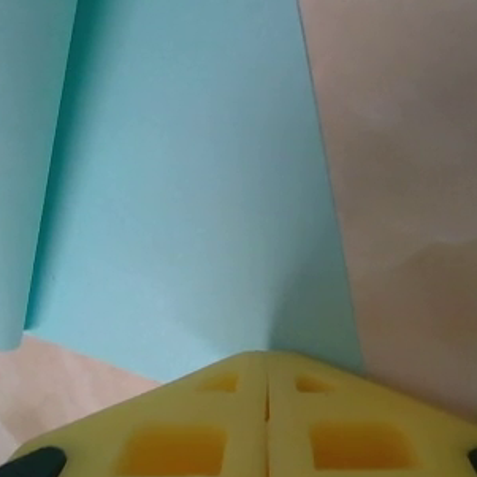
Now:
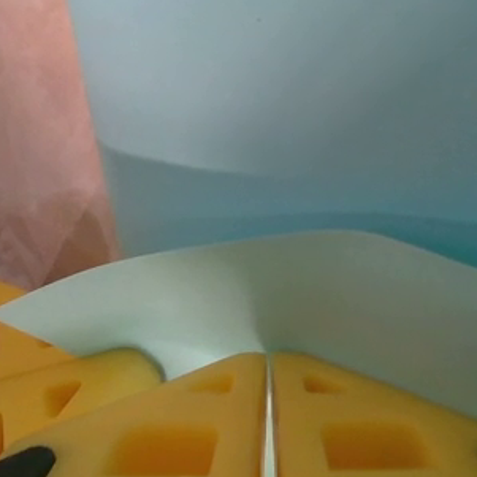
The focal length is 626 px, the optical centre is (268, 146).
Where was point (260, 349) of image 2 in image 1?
moved
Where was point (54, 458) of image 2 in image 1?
on the gripper
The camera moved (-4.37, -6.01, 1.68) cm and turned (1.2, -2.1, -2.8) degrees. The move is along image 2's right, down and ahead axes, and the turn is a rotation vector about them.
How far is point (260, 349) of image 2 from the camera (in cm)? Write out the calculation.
In image 1: it moved, so can't triangulate
Estimated depth ≈ 9.2 cm
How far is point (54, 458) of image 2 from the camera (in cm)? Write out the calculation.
In image 1: it moves with the camera, so can't triangulate
Estimated depth ≈ 6.2 cm
